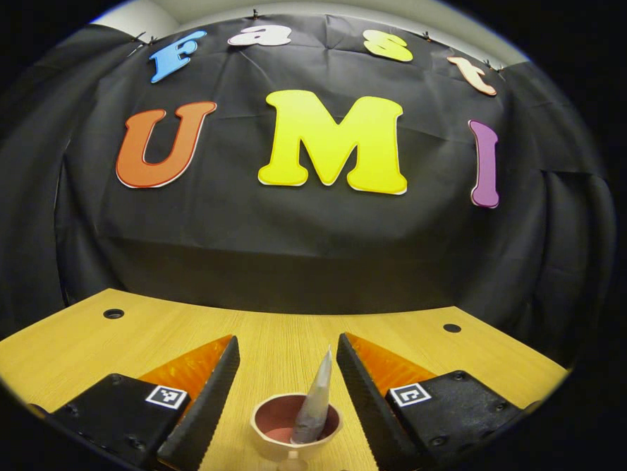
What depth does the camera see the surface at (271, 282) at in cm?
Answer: 46.6
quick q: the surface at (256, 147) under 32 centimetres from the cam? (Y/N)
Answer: N
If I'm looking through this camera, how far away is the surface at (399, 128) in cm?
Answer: 47.1
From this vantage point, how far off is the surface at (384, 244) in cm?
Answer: 48.1
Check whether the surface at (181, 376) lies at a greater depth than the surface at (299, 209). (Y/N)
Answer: N
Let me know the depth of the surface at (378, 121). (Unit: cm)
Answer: 46.6
